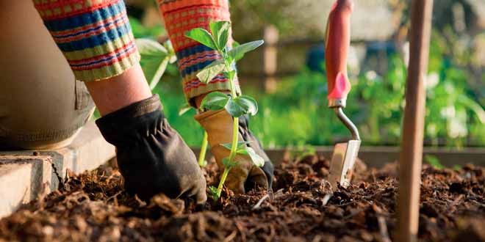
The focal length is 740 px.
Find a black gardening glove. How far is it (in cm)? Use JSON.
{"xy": [152, 152], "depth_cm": 110.8}
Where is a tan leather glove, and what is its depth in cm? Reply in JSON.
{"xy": [245, 163], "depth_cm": 127.6}
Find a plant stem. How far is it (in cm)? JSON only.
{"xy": [234, 130], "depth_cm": 118.7}
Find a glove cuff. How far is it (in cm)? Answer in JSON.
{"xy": [132, 122], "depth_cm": 109.1}
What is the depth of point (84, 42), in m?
1.060
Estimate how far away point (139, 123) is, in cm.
109.5
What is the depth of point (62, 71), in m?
1.332
